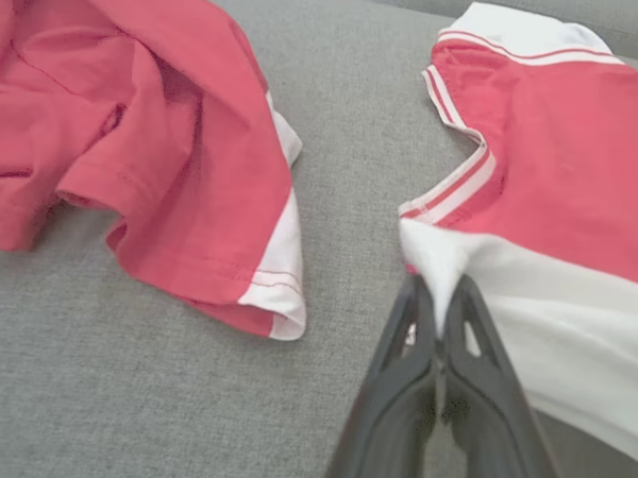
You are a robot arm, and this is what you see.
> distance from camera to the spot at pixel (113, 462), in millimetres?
about 189 mm
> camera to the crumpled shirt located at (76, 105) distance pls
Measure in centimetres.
about 24.6 cm
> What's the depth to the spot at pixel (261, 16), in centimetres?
about 39.8 cm
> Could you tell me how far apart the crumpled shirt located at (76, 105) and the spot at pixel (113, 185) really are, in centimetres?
about 6.3 cm
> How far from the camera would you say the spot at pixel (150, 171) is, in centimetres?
about 21.8 cm
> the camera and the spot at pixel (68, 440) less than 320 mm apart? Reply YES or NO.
YES
